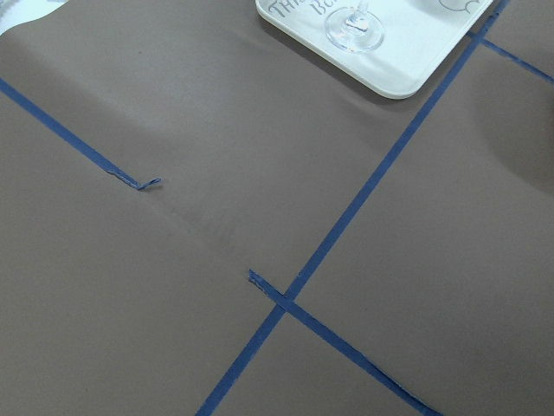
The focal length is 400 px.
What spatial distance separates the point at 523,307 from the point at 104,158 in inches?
16.02

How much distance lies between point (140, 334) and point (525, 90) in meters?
0.480

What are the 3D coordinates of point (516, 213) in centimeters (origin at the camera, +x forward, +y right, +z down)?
(39.3, 23.4, 0.3)

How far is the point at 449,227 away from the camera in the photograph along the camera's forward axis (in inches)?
15.03

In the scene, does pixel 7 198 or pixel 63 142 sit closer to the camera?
pixel 7 198

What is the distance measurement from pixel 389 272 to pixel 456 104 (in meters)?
0.215

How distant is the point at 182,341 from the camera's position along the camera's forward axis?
32.2cm

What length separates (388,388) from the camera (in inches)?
12.60

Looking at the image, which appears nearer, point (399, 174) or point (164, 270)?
point (164, 270)

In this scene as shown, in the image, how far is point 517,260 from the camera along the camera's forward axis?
1.225 ft

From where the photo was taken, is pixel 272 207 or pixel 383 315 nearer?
pixel 383 315

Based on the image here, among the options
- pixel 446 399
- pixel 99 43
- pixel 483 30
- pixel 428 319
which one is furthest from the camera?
pixel 483 30

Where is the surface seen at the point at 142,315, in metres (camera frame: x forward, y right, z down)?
(0.328, -0.110, 0.085)

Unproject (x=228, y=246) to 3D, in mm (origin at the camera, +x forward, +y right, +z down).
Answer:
(358, -43, 32)

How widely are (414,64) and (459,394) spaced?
1.127 feet

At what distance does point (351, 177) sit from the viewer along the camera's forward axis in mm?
396

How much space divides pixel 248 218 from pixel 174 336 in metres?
0.118

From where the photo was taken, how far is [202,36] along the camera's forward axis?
455mm

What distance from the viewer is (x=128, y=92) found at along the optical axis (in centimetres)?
41.6

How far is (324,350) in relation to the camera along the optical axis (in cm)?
32.8

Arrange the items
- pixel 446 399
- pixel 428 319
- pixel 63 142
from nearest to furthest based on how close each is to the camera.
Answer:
pixel 446 399 → pixel 428 319 → pixel 63 142

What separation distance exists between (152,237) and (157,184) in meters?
0.053

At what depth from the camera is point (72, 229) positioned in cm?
35.3
